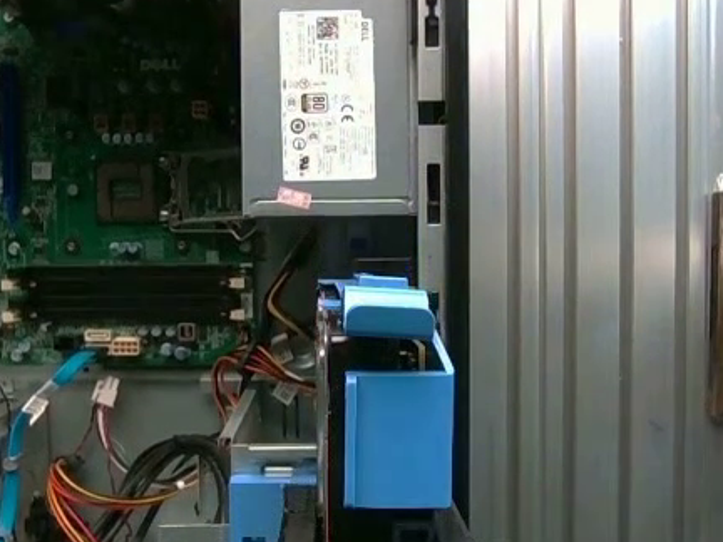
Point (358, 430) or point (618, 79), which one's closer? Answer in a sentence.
Point (358, 430) sits closer.
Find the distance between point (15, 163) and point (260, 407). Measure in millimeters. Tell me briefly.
approx 229 mm
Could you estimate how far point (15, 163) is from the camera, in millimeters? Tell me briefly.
Estimated at 425 mm.
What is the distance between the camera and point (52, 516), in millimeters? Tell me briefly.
419 mm.
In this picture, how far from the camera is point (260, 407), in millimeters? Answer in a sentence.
The camera is 416 mm from point (260, 407).
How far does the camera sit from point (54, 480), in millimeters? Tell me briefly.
Maybe 393 mm.
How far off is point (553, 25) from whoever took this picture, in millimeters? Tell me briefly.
About 465 mm from the camera.
